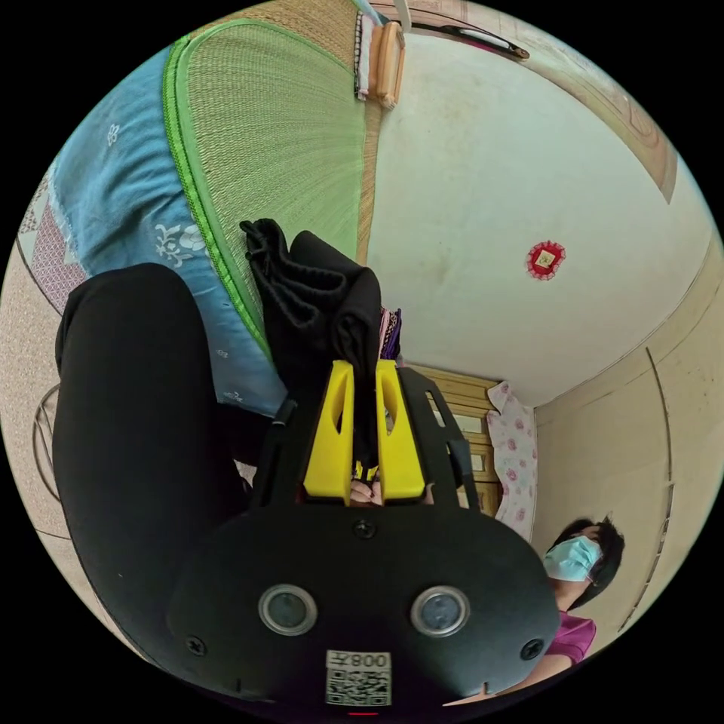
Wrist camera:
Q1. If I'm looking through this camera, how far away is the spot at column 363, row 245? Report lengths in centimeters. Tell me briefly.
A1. Its depth is about 166 cm.

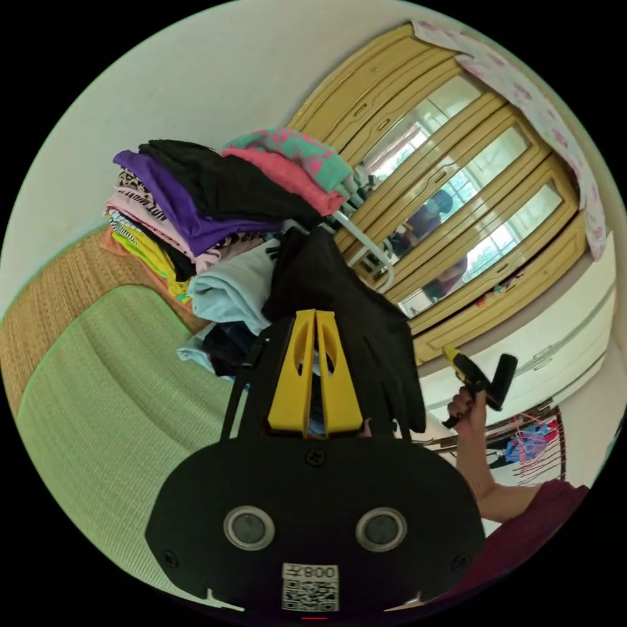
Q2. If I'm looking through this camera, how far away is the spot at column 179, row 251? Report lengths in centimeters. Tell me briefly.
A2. Its depth is about 39 cm.

